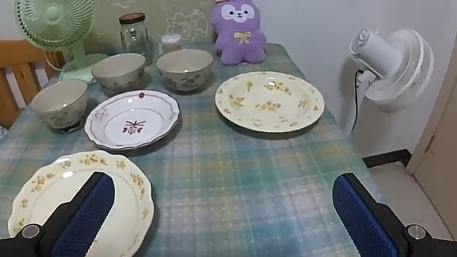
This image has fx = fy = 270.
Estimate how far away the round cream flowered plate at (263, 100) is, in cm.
51.5
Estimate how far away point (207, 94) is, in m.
0.58
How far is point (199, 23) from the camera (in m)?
0.79
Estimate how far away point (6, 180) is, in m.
0.34
